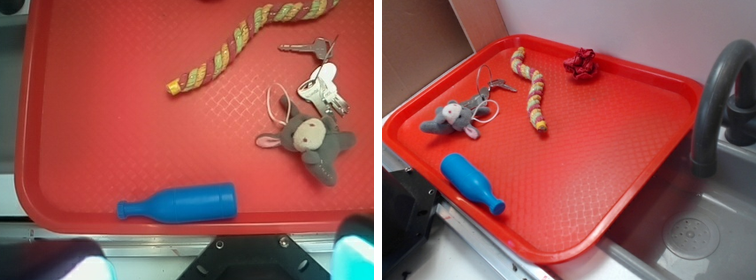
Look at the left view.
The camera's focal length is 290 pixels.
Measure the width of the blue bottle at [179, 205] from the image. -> Around 1.2 in
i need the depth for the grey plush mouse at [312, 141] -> Around 10.2 in
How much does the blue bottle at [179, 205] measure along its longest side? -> Around 4.5 in
